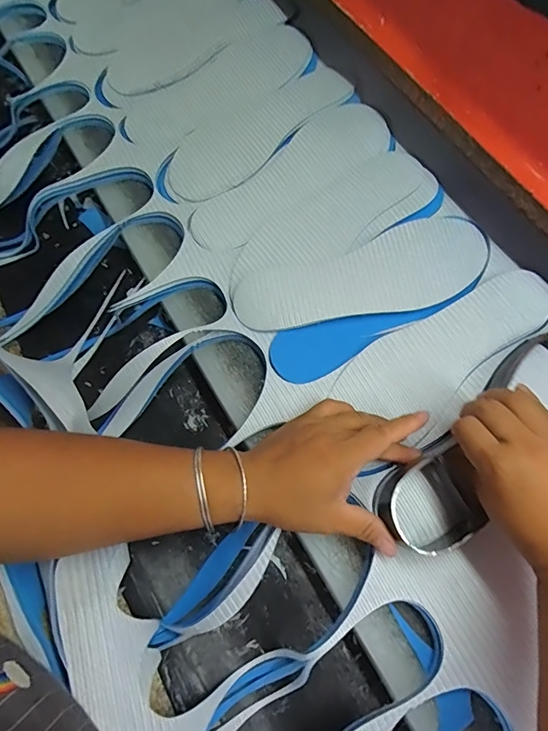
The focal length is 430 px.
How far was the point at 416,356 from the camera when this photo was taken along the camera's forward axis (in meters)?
0.41

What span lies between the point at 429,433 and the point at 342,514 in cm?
11.7

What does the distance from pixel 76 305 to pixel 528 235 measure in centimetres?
52.1

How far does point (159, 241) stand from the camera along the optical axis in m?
0.48

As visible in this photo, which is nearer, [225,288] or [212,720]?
[212,720]

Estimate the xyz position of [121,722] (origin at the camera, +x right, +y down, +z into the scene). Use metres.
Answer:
(-0.100, 0.236, 0.285)

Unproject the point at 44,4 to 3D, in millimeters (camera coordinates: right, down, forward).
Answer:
(-304, -477, 570)

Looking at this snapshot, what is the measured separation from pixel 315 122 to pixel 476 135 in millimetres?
184

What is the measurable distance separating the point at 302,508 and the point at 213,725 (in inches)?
6.88

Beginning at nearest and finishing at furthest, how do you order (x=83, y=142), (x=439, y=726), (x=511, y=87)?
(x=439, y=726) < (x=511, y=87) < (x=83, y=142)

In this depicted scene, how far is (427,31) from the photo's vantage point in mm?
413

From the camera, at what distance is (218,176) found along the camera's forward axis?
53.8 cm

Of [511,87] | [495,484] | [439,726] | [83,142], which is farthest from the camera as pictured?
[83,142]

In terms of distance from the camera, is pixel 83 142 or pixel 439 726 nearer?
pixel 439 726

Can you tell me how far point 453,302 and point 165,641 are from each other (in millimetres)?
394

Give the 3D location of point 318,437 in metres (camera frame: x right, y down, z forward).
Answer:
(0.034, 0.056, 0.334)

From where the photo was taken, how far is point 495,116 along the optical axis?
0.39m

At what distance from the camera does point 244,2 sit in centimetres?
56.3

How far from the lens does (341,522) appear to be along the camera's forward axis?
0.32 metres

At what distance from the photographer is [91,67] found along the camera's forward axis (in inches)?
20.58

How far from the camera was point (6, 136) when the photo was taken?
52.8 centimetres

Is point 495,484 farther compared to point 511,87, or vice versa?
point 511,87

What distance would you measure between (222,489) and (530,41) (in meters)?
0.43
